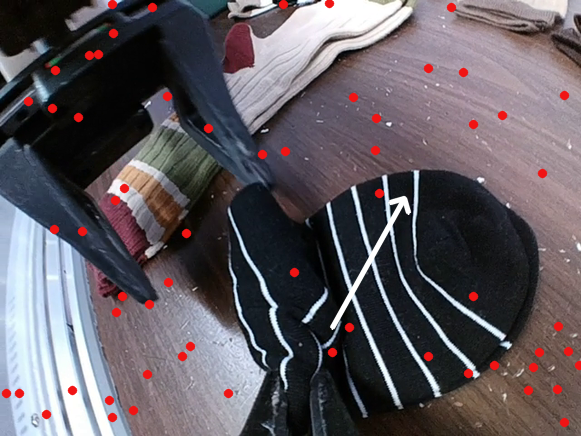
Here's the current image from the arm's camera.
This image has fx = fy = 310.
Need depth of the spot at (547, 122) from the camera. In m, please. 0.112 m
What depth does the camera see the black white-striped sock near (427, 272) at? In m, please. 0.094 m
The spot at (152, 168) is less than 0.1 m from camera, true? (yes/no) no
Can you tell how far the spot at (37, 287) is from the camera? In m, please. 0.197 m
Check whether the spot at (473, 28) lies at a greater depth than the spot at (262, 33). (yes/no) no
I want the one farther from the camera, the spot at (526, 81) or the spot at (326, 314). the spot at (526, 81)
